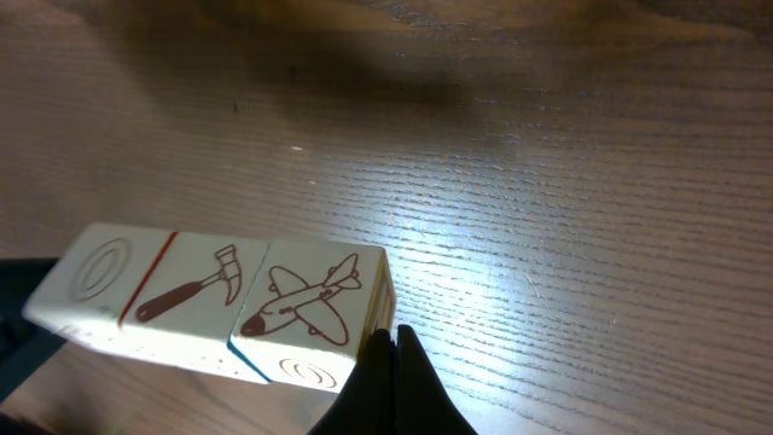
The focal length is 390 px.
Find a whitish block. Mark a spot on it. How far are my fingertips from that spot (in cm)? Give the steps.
Where the fingertips would meet: at (382, 359), depth ≈ 9.5 cm
Whitish block: at (184, 312), depth ≈ 9.4 cm
Forward = object depth - fingertip depth = 9.4 - 9.5 = -0.1 cm
Right of the fingertips ≈ -4.8 cm
Down from the fingertips ≈ -1.2 cm
Total distance = √(forward² + right² + down²) = √((-0.1)² + (-4.8)² + (-1.2)²) = 4.9 cm
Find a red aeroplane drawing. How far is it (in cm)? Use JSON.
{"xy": [302, 301], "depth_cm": 9.2}
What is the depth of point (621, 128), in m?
0.14
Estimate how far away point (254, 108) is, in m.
0.19
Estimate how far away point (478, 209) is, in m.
0.17
